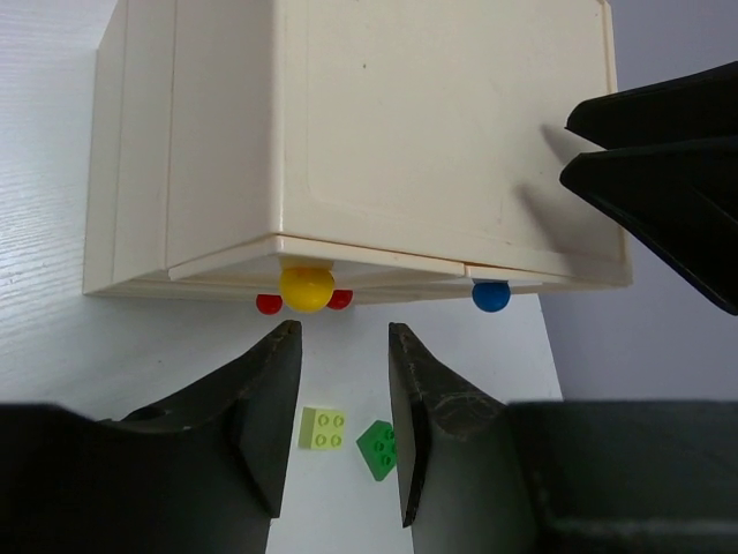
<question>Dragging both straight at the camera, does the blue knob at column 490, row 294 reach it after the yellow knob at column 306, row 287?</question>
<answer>Yes.</answer>
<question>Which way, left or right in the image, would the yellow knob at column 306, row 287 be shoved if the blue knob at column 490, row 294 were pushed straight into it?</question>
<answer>Left.</answer>
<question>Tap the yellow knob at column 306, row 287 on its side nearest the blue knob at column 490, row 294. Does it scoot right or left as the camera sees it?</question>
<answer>Left.</answer>
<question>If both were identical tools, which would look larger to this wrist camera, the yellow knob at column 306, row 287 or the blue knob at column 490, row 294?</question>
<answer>The yellow knob.</answer>
